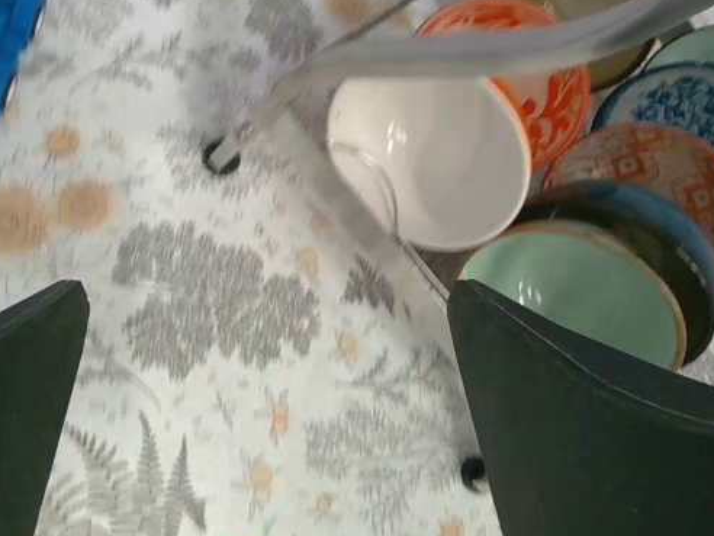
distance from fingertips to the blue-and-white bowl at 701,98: 40.1 centimeters
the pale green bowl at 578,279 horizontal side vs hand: right
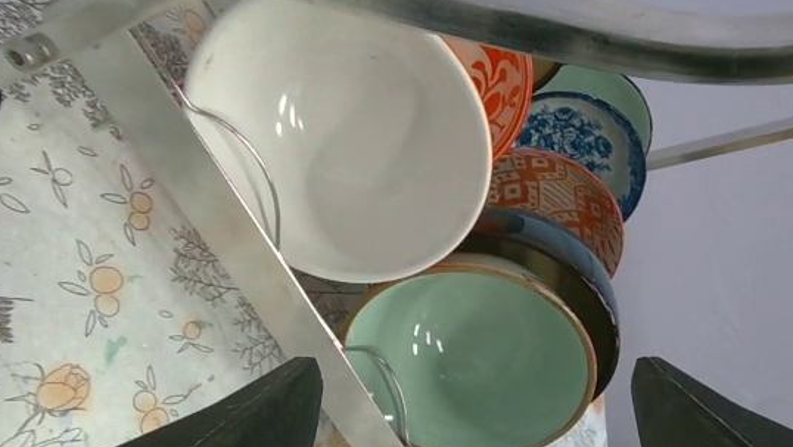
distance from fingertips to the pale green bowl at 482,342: 16.9 centimeters
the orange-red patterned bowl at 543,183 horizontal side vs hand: right
